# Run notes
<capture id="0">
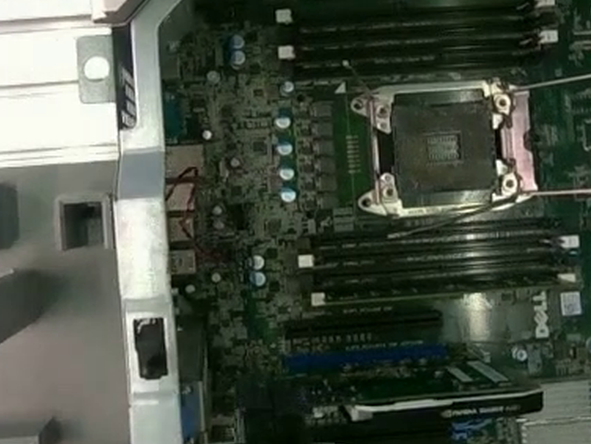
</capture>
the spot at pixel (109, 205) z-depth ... 32 cm
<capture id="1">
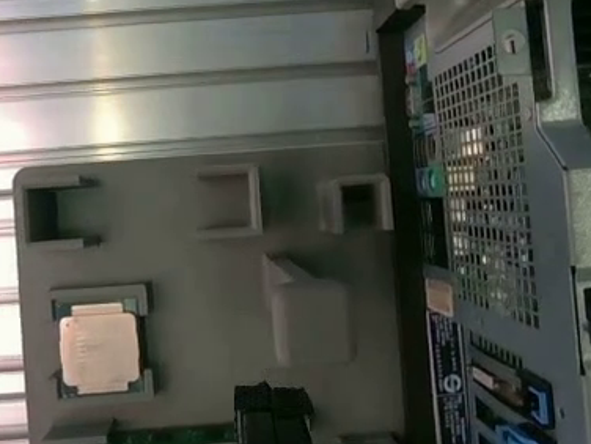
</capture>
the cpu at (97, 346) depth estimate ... 34 cm
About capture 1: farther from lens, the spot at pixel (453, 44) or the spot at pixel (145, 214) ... The spot at pixel (145, 214)
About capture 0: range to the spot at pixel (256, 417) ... 15 cm
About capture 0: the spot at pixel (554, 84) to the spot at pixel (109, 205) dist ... 26 cm
